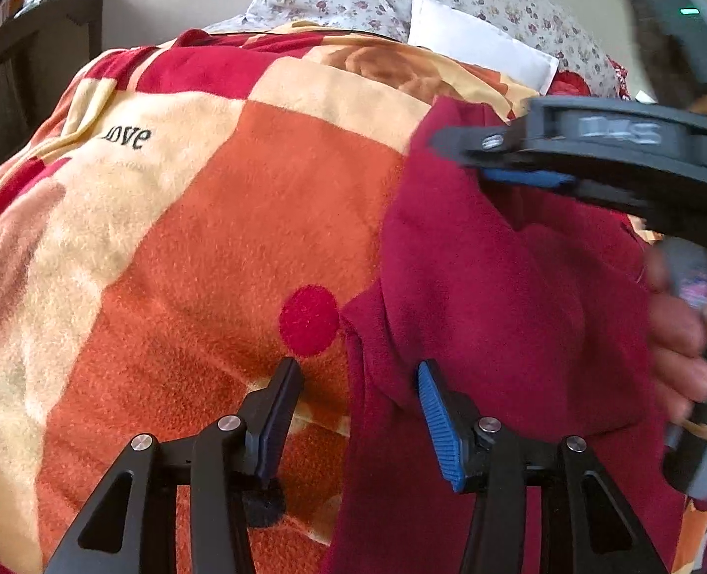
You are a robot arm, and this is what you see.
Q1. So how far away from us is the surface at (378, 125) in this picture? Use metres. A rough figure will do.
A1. 0.17 m.

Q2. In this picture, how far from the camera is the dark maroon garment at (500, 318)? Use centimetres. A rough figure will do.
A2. 12 cm.

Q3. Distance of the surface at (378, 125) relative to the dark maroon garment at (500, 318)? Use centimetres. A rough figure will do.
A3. 14 cm.

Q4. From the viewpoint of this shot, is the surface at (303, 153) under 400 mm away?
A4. Yes.

